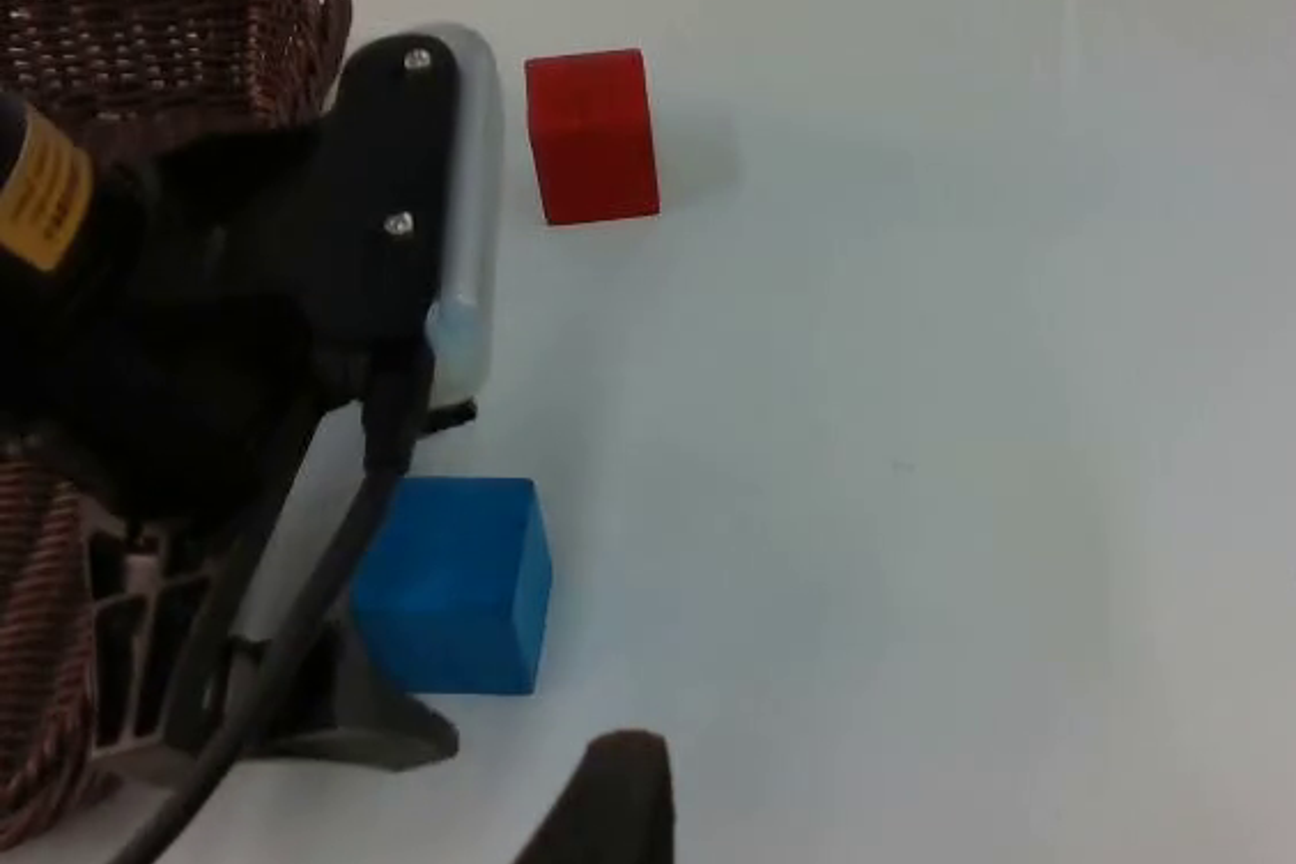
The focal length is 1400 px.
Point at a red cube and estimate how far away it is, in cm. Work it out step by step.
Pixel: (594, 134)
Endpoints: (581, 55), (600, 219)
Size in pixels = sqrt((600 - 581)^2 + (219 - 55)^2) = 165 px
Real size ≈ 6.6 cm
Depth = focal length * real size / size in pixels = 1400 * 6.6 / 165 = 56.0 cm
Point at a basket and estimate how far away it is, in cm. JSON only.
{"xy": [159, 12], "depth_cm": 59.8}
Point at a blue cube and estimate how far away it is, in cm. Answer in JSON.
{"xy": [458, 584], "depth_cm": 40.8}
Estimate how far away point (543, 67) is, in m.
0.57
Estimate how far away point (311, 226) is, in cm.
28.3
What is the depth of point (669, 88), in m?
0.64
